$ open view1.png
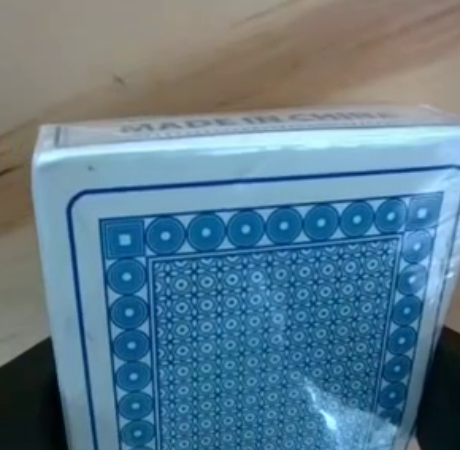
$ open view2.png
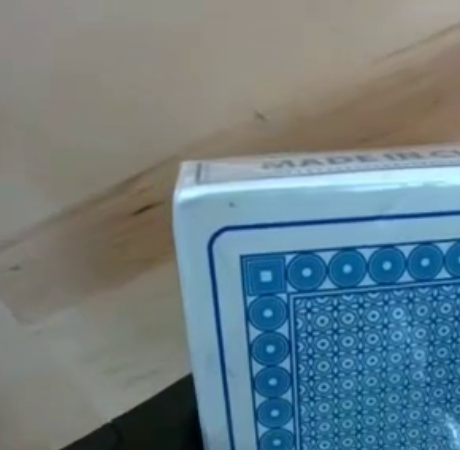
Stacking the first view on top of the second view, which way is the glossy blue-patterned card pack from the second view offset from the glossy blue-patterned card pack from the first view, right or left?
right
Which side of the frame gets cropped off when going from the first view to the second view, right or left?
right
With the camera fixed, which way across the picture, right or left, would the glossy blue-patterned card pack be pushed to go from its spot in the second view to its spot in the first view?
left
